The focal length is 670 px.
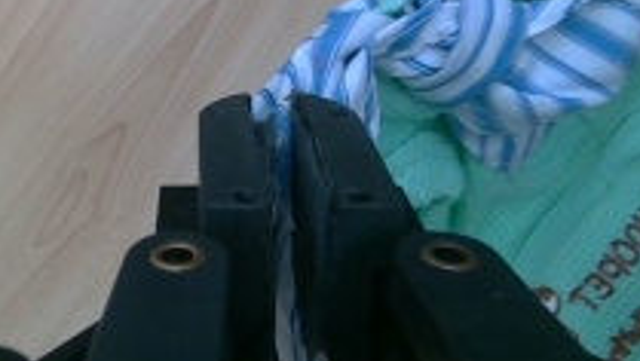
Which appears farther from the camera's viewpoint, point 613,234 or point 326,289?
point 613,234

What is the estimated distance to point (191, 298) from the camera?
0.065 m

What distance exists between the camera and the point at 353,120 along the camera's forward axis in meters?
0.094

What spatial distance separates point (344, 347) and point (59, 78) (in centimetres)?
23.9

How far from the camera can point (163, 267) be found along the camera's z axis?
6.8cm

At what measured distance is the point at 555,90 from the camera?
0.389ft

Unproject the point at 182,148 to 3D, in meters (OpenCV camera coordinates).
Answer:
(-0.057, -0.013, 0.269)

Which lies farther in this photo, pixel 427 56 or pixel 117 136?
pixel 117 136

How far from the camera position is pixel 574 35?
4.78 inches

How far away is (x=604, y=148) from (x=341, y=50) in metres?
0.173

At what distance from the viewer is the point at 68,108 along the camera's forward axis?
275 millimetres

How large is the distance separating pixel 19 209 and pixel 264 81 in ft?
0.378

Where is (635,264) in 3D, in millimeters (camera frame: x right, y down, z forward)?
(96, 25, 230)

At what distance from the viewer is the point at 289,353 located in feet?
0.306

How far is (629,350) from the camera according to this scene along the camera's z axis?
231 mm

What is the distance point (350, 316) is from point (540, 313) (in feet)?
0.072

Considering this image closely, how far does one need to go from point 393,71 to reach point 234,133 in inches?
1.28

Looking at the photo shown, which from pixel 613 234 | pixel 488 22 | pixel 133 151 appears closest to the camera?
pixel 488 22

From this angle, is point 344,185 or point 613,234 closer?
point 344,185

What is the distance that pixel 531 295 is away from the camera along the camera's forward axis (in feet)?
0.224

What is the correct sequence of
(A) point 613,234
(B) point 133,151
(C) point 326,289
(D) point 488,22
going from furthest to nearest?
(B) point 133,151 → (A) point 613,234 → (D) point 488,22 → (C) point 326,289

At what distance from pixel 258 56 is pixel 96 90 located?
2.85 inches

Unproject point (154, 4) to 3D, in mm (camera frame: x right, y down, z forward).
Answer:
(-75, -80, 291)
